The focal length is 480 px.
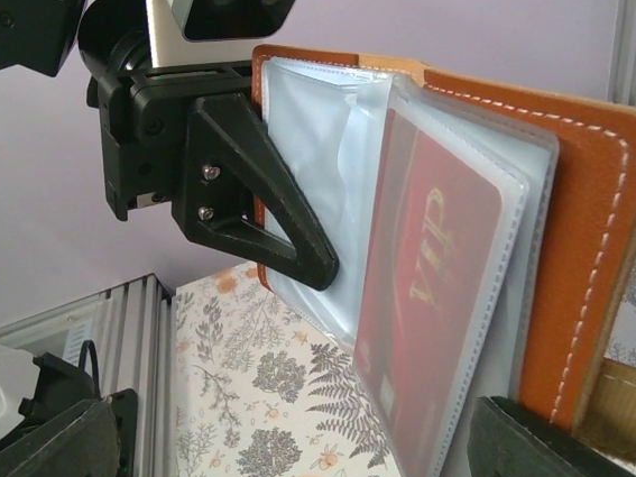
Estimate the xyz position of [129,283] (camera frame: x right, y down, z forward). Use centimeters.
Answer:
(-28.7, 6.8, 71.5)

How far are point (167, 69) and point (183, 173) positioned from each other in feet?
0.134

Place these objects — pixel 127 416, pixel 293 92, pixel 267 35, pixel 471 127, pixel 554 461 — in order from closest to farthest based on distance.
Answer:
pixel 554 461, pixel 471 127, pixel 293 92, pixel 267 35, pixel 127 416

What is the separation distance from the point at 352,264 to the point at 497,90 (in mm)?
80

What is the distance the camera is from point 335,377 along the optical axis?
0.497 metres

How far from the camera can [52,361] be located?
0.401 metres

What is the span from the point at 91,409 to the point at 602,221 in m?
0.092

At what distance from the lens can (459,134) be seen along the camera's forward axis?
9.3 centimetres

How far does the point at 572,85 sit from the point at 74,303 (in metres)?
0.786

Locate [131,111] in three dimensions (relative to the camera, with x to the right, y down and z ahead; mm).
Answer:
(-70, -48, 178)

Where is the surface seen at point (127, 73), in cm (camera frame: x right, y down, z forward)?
(-7.2, -6.3, 18.0)

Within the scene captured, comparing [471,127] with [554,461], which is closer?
[554,461]

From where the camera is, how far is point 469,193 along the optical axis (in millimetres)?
89

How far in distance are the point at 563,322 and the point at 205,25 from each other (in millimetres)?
145

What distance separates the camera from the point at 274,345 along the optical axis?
0.552 m

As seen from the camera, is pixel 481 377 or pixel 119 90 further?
pixel 119 90

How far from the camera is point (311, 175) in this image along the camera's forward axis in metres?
0.165

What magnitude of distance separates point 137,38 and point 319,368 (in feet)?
1.246

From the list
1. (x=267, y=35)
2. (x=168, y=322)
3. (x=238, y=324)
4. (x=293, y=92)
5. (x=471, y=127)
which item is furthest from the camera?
(x=168, y=322)

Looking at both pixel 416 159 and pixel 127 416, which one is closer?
pixel 416 159

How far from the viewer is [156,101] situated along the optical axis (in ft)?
0.562

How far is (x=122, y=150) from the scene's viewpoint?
0.182 m

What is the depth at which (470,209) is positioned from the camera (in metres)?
0.089
